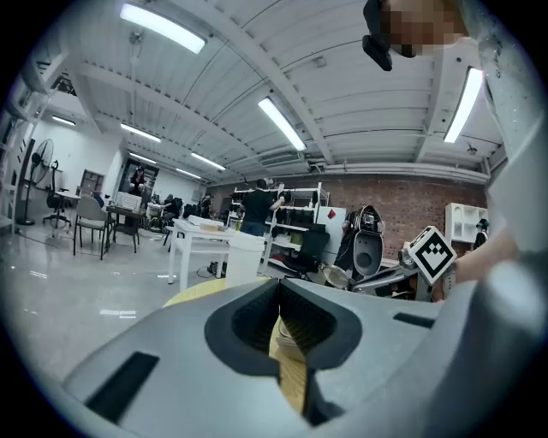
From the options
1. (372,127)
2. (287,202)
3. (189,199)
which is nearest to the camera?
(372,127)

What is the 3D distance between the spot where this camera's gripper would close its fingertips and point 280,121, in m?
2.16

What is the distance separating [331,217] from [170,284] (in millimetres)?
2697

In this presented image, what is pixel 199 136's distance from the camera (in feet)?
9.43

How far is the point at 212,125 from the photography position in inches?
92.57

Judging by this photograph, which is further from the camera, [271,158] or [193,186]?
[193,186]

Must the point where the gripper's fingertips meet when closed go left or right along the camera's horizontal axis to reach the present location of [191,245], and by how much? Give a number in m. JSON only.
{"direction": "left", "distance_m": 0.841}

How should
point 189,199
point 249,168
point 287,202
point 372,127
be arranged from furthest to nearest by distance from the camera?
point 189,199 → point 249,168 → point 287,202 → point 372,127

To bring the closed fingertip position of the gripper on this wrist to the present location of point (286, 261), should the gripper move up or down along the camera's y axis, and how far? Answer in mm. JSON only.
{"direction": "down", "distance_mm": 645}

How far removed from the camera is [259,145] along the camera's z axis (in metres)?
3.02

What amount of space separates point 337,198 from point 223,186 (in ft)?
14.05

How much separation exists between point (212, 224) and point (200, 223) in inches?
6.31

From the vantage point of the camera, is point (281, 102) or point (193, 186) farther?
point (193, 186)

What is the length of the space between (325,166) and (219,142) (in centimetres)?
283.2

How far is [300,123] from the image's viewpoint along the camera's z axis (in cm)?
206.3

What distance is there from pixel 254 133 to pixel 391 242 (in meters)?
3.62

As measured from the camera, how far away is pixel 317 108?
1646mm

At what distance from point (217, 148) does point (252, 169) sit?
4.630ft

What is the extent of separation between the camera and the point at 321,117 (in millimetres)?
1816

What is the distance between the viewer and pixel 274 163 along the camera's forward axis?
10.737 ft

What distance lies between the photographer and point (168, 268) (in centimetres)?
149.9

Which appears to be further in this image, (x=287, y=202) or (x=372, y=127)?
(x=287, y=202)

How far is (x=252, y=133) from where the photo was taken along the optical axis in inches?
103.29

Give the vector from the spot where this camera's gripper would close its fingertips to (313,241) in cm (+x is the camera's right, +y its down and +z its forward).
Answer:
(63.7, 39.2, 203.2)

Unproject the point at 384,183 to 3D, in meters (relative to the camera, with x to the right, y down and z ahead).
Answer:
(2.314, -0.687, 2.242)

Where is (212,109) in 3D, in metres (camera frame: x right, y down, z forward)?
(-1.216, -2.055, 1.923)

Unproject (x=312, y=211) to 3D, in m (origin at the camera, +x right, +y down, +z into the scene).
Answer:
(0.711, -0.079, 2.503)
